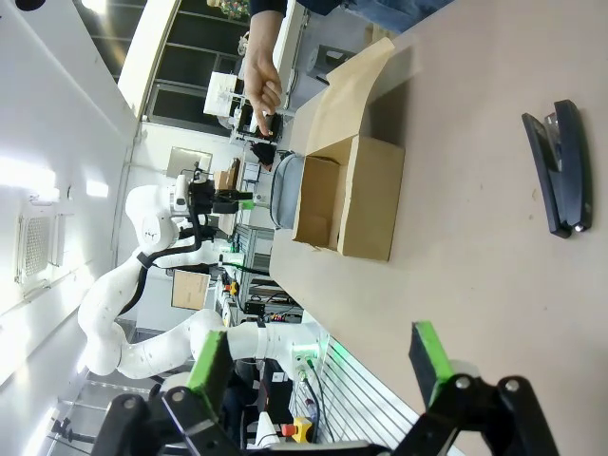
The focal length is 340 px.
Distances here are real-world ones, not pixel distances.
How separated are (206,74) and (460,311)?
20.589 feet

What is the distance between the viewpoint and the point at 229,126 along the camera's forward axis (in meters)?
5.361

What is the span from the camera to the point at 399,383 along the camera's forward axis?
443 millimetres

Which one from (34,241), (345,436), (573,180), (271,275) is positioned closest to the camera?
(573,180)

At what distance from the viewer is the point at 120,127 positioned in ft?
14.763

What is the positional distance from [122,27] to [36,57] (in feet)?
12.323

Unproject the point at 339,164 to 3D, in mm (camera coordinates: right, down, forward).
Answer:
(77, -156, 739)

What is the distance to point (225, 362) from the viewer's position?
124mm

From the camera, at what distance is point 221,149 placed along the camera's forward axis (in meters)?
5.900

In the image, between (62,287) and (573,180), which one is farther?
(62,287)

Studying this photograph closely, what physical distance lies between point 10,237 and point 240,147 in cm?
450.4

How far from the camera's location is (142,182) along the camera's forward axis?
5613mm

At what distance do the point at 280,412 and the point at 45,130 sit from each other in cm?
287.3

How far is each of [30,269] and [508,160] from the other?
322.1 cm

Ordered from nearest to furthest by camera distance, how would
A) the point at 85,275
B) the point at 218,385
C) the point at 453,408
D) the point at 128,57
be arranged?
the point at 453,408 → the point at 218,385 → the point at 85,275 → the point at 128,57

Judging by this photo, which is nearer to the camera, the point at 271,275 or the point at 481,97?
the point at 481,97

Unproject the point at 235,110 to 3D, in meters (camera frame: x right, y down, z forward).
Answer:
(-1.009, -1.824, 4.719)

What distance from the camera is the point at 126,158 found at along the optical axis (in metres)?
5.261

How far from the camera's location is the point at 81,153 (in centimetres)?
318.8

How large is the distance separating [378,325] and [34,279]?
3157mm

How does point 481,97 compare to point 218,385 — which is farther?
point 481,97

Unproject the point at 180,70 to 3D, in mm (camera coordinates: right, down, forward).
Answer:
(-2224, -2954, 5395)

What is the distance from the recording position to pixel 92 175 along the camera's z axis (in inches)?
146.03
